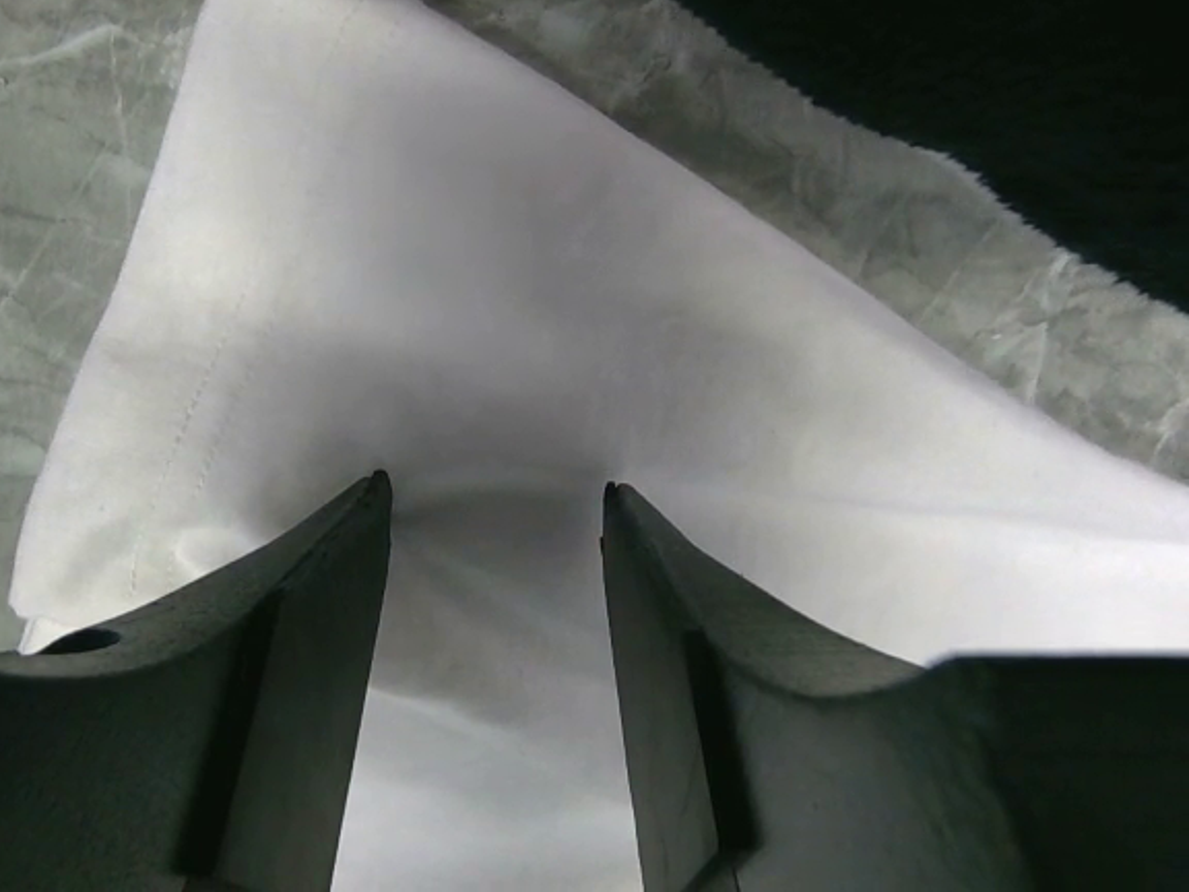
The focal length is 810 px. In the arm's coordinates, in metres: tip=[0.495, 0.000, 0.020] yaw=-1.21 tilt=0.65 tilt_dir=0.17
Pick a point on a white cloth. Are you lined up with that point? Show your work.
White cloth: pixel (407, 263)
Spot straight below the gripper: (491, 490)
Gap right in the image ≈ -0.015 m
Gap up in the image ≈ 0.043 m
Image right, in the arm's axes = (cos(yaw), sin(yaw)) = (cos(-1.21), sin(-1.21)) = (0.353, -0.936)
Image up, in the arm's axes = (-sin(yaw), cos(yaw)) = (0.936, 0.353)
Move = gap right × image right + gap up × image up = -0.015 × (0.353, -0.936) + 0.043 × (0.936, 0.353) = (0.035, 0.029) m
Goal = tip + move = (0.495, 0.000) + (0.035, 0.029) = (0.530, 0.029) m
Length of the move = √(0.035² + 0.029²) = 0.045 m
Lined up (within 0.02 m)? 0.045 ≥ 0.02, so no
